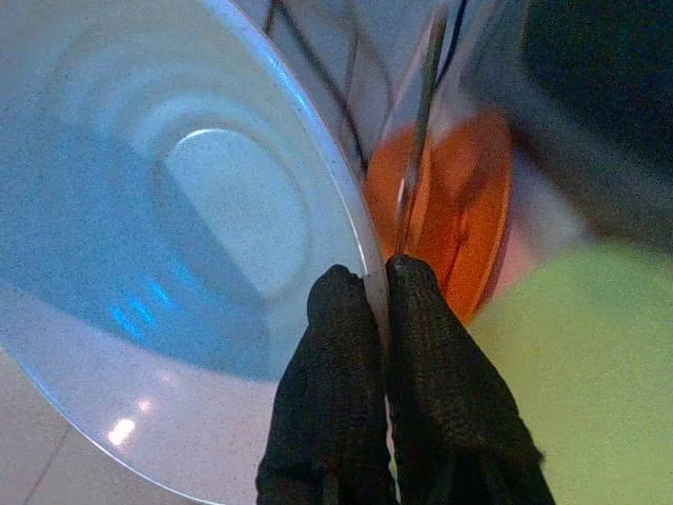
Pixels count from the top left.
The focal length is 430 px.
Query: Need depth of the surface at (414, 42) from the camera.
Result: I'd estimate 45.8 centimeters.
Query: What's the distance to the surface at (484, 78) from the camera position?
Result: The camera is 37.1 centimeters from the surface at (484, 78).
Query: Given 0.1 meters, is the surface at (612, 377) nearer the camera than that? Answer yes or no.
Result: No.
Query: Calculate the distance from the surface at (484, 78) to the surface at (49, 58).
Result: Best guess: 34.4 centimeters.
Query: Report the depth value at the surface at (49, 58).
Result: 11.8 centimeters.
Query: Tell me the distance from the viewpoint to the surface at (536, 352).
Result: That's 20.7 centimeters.
